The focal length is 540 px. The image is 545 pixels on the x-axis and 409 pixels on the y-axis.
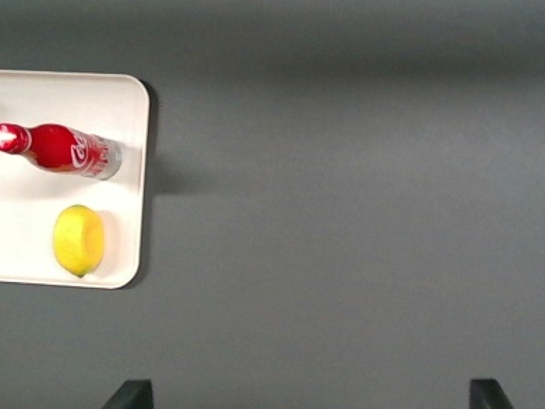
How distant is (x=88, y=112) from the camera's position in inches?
28.36

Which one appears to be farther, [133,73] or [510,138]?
[133,73]

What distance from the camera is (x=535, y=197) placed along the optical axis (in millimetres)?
620

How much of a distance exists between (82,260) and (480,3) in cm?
57.9

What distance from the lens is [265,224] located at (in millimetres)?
674

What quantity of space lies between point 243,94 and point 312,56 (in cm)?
10.0

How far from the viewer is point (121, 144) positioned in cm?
71.0

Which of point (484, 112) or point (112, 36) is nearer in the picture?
point (484, 112)

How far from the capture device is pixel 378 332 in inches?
25.38

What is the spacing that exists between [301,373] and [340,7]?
0.46 m

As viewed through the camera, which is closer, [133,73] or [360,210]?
[360,210]

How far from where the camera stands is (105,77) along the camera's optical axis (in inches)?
28.20

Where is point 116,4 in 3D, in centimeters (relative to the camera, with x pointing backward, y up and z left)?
(-72.1, 25.8, 19.9)

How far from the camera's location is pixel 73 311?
2.332 feet

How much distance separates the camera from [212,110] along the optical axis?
0.69m

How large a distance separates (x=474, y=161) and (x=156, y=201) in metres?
0.40

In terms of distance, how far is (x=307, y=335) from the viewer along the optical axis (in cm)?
65.9

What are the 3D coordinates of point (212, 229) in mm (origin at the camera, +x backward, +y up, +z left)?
(-685, -31, 73)

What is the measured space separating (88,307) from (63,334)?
0.152 feet

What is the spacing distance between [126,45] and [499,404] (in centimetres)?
69.1

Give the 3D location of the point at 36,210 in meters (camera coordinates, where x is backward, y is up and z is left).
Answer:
(-0.726, -0.007, 0.298)
